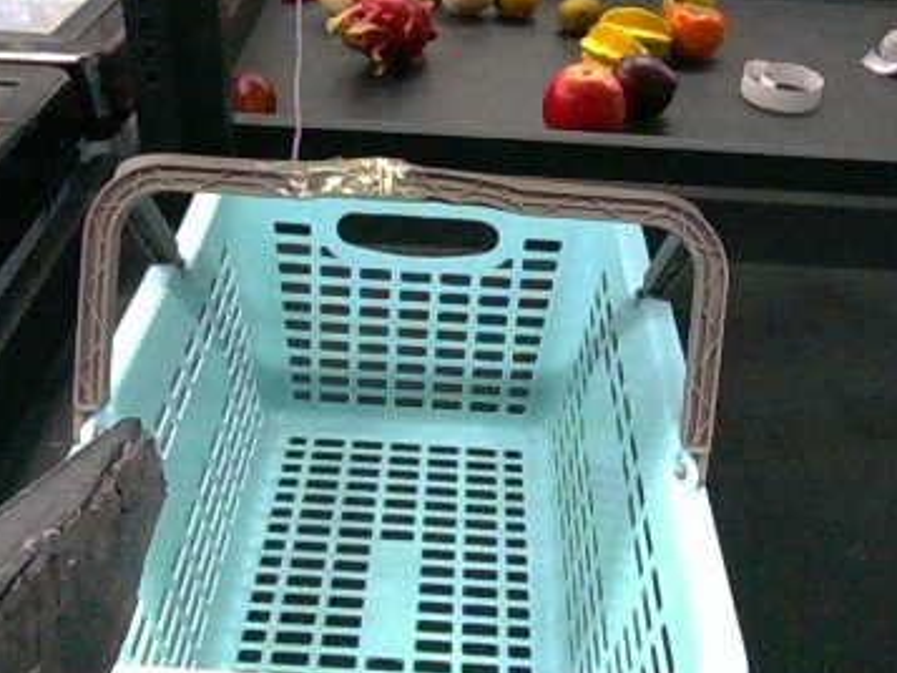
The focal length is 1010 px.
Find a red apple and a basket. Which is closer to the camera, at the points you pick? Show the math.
Red apple: at (581, 96), depth ≈ 119.1 cm
Basket: at (438, 608), depth ≈ 62.5 cm
Depths: 62.5 < 119.1
Answer: basket
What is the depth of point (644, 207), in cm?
45.1
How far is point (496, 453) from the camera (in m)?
0.739
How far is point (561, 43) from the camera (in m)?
1.483
